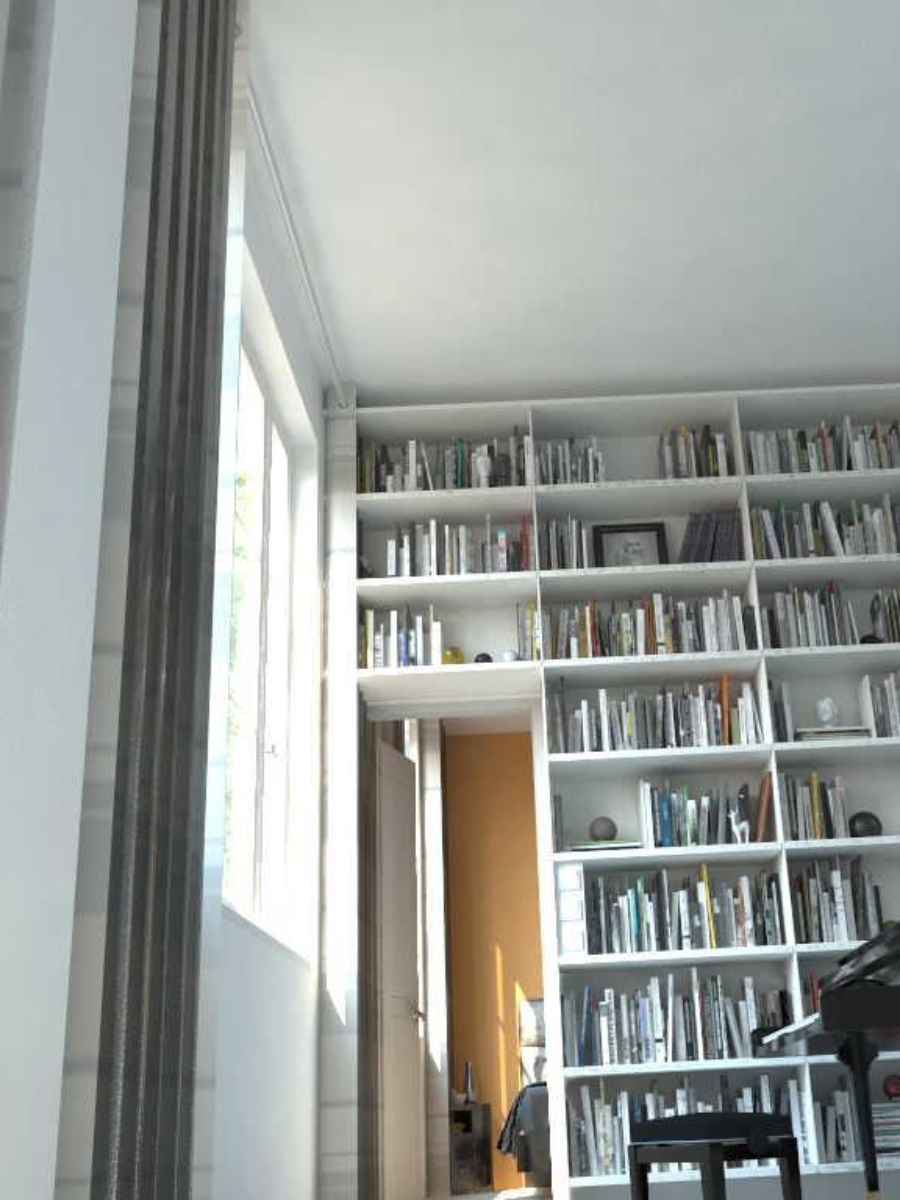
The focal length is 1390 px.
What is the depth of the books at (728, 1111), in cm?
489.3
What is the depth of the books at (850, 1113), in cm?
489.0
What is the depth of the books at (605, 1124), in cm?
487.7
